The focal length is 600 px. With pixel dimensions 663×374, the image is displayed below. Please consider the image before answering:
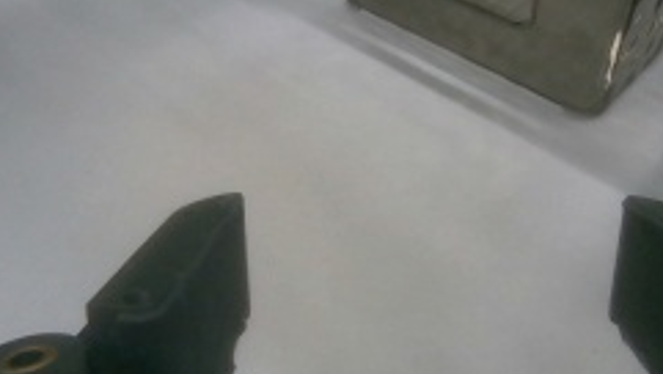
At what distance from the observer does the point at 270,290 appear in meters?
0.211

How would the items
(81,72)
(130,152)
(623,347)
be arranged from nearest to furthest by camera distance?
(623,347), (130,152), (81,72)

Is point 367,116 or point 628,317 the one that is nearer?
point 628,317

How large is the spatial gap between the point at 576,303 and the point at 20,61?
11.50 inches

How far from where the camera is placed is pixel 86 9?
346 millimetres

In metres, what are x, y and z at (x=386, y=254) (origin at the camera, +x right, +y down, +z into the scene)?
(0.020, 0.024, 0.215)

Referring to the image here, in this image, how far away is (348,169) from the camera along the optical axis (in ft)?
0.801

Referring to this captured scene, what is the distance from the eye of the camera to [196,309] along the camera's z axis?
7.8 centimetres

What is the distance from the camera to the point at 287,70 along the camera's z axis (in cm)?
29.0

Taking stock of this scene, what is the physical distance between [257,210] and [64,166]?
9.2cm

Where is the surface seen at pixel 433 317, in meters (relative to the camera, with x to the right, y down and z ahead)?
(0.034, 0.043, 0.196)

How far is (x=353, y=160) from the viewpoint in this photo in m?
0.247

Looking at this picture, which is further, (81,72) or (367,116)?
(81,72)

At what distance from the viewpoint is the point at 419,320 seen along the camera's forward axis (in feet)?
0.643

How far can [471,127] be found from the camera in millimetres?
250

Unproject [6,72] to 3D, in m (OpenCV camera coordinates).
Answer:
(-0.164, -0.058, 0.316)

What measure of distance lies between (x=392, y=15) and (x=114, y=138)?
0.472ft

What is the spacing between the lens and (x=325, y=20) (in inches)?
12.35

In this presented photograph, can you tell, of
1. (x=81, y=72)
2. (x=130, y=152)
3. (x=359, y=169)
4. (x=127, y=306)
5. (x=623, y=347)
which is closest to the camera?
(x=127, y=306)

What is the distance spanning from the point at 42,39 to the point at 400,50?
0.193m

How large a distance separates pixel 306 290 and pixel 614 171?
127 mm

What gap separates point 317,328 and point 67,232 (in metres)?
0.111
